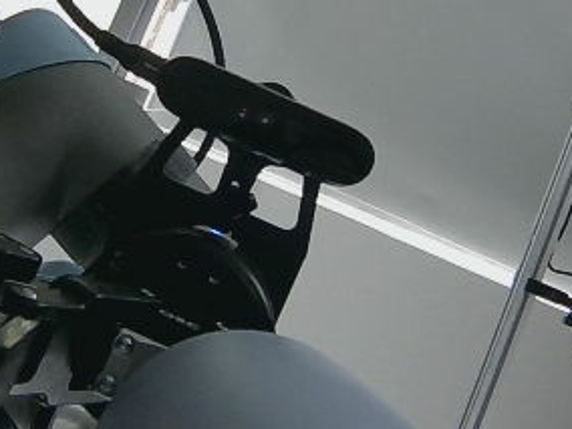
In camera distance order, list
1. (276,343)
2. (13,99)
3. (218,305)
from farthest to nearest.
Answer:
1. (13,99)
2. (218,305)
3. (276,343)

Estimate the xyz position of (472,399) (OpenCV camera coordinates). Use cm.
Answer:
(26.6, 26.3, 139.9)

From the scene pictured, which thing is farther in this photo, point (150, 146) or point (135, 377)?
point (150, 146)

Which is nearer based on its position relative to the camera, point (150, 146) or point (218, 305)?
point (218, 305)

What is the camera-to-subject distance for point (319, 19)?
8.566ft

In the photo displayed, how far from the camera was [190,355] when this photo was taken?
0.217 meters

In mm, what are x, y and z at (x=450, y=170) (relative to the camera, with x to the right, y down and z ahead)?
(461, -127, 2665)

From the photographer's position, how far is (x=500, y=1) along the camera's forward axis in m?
2.645

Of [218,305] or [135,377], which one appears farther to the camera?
[218,305]

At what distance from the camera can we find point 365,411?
0.193 metres

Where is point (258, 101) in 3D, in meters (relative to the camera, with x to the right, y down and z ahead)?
(-0.011, -0.044, 0.364)

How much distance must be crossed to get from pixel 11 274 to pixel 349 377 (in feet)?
0.383

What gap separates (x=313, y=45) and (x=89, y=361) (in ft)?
7.916

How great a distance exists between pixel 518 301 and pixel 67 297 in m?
1.183

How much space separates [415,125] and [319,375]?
8.167 ft

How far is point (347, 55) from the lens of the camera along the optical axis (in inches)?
103.31

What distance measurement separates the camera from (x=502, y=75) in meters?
2.661

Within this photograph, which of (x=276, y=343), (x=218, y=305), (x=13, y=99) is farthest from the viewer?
(x=13, y=99)

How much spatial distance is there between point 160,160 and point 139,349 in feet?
0.477

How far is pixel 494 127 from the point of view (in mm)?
2669

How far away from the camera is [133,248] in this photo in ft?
1.146

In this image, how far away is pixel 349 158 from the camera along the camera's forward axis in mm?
364

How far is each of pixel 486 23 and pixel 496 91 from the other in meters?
0.196
